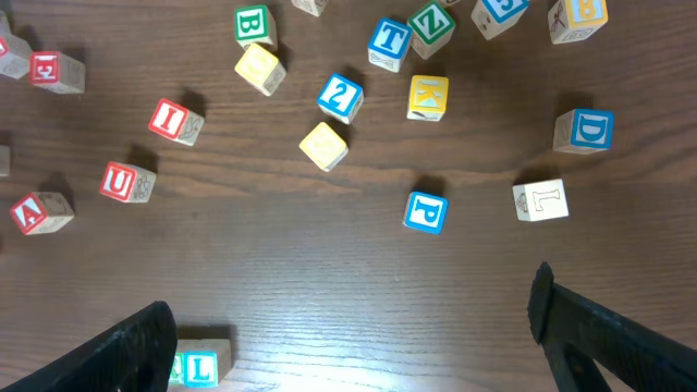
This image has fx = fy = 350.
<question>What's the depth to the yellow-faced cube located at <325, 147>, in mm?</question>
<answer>Around 302 millimeters.</answer>
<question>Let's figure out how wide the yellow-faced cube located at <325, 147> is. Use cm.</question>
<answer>Around 3.4 centimeters.</answer>
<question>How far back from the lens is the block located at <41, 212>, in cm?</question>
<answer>Around 32.5 centimeters.</answer>
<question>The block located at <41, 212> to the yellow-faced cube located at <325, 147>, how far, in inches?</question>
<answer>Around 10.7 inches.</answer>
